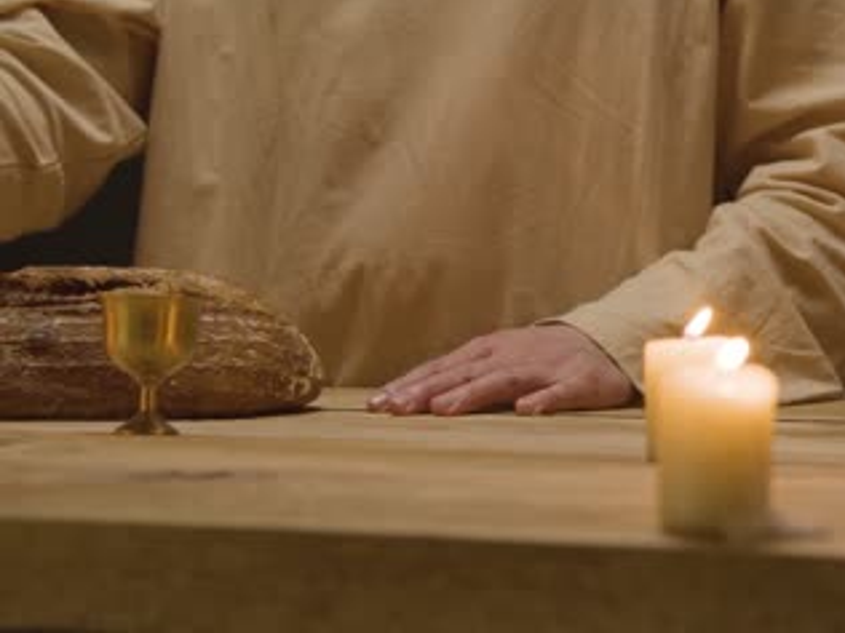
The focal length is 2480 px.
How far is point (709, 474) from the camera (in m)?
1.054
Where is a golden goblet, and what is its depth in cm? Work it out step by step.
Location: (148, 345)
Opposite edges: (148, 434), (151, 289)
Size in the image = sqrt((151 - 148)^2 + (434 - 289)^2) = 145 px
Physical size ≈ 8.3 cm
Distance = focal length * physical size / size in the image = 2480 * 8.3 / 145 = 142.0 cm
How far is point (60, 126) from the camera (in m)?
2.065
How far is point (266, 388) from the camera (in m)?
1.566
